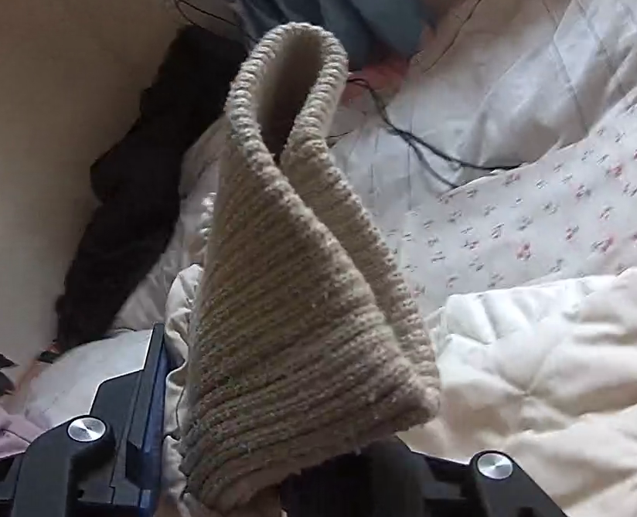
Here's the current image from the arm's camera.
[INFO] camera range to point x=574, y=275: 0.338 m
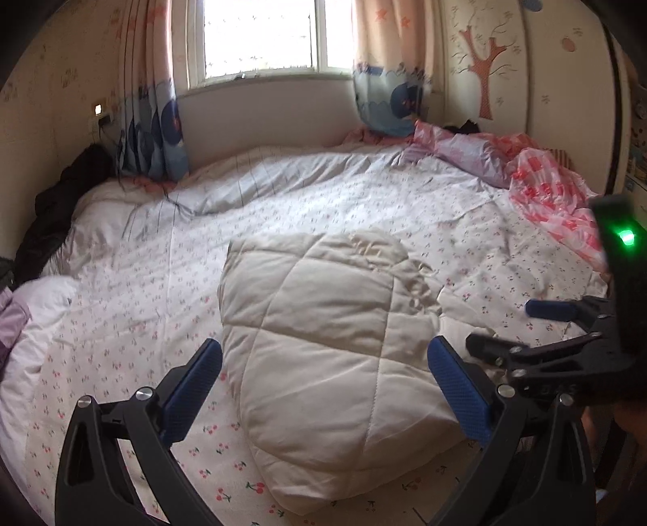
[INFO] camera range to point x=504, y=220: 0.542 m
